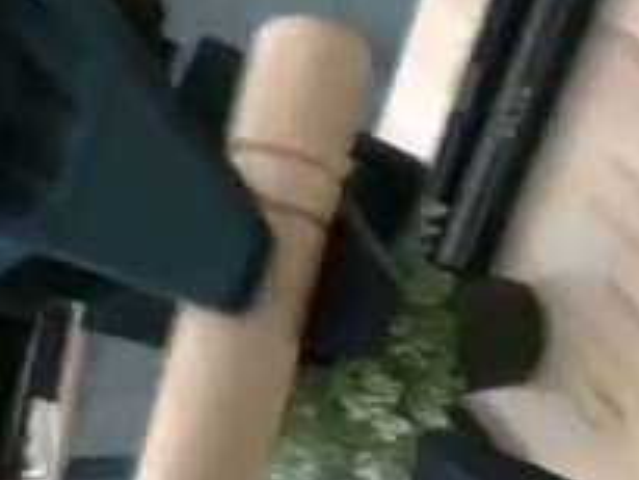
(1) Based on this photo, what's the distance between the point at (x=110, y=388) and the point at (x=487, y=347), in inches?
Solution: 155.2 inches
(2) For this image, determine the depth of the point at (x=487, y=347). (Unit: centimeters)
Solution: 60.0 centimeters
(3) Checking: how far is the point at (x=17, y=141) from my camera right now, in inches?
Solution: 6.1 inches
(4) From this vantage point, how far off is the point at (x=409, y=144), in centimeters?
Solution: 75.6 centimeters
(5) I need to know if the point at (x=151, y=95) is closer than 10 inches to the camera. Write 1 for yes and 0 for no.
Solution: 1
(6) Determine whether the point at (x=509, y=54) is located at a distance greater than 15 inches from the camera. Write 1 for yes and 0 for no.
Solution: 1
